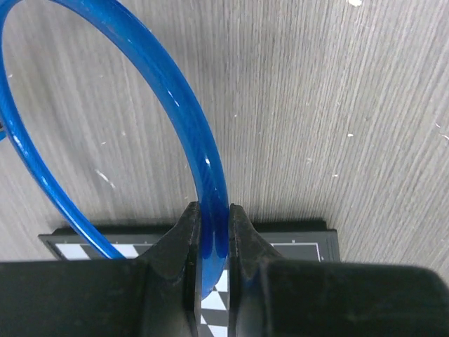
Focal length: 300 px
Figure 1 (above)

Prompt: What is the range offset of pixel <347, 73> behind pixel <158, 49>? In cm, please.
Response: 7.4 centimetres.

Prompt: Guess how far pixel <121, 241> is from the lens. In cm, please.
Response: 30.5 centimetres.

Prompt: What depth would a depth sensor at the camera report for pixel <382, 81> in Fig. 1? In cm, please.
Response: 17.9 centimetres.

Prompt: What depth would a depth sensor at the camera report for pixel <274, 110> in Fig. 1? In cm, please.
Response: 20.6 centimetres.

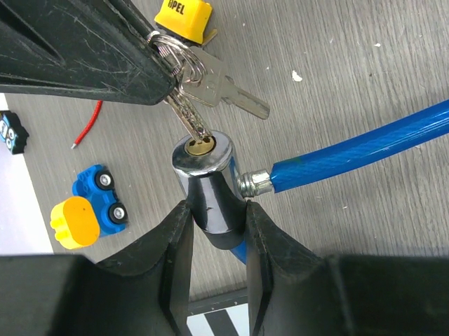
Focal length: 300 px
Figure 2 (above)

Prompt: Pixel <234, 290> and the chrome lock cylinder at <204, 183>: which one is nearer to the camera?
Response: The chrome lock cylinder at <204, 183>.

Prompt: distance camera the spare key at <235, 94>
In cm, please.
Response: 11.5 centimetres.

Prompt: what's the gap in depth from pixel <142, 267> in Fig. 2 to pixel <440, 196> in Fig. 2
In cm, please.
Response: 14.8 centimetres.

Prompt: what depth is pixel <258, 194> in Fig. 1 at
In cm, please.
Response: 25.3 centimetres.

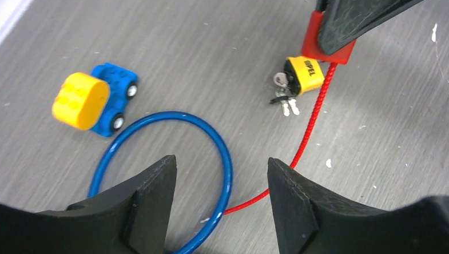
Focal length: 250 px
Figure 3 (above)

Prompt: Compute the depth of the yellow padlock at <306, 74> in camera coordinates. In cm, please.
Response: 31.0 centimetres.

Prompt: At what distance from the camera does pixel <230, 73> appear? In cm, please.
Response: 34.8 centimetres.

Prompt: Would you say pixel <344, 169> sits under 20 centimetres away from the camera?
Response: No.

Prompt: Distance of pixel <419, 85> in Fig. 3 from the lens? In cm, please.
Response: 32.6 centimetres.

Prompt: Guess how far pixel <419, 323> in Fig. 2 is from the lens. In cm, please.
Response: 3.0 centimetres.

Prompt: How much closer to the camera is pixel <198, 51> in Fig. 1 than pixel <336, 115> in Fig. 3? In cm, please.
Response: 13.4 centimetres.

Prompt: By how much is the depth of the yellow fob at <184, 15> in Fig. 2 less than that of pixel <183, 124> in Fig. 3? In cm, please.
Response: 7.4 centimetres.

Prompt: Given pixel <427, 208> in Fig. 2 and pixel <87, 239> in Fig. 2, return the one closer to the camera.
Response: Pixel <427, 208> in Fig. 2.

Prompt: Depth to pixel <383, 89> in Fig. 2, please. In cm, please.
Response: 22.1 centimetres.

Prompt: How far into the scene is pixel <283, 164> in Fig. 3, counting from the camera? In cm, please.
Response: 12.4 centimetres.

